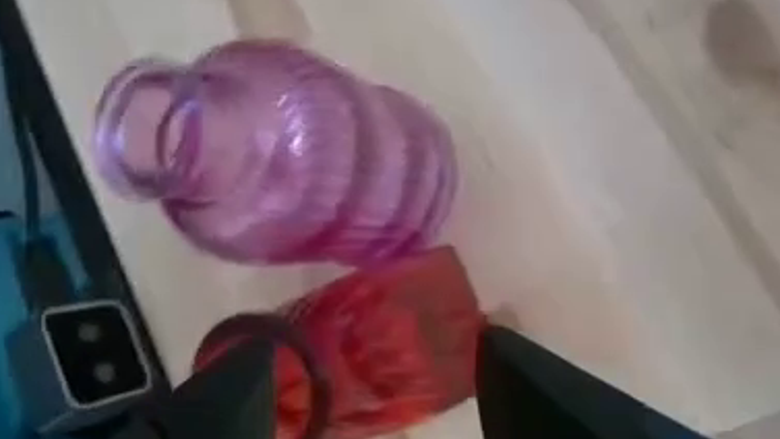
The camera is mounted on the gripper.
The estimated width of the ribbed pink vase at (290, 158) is 56mm.
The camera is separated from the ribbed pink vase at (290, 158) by 162mm.
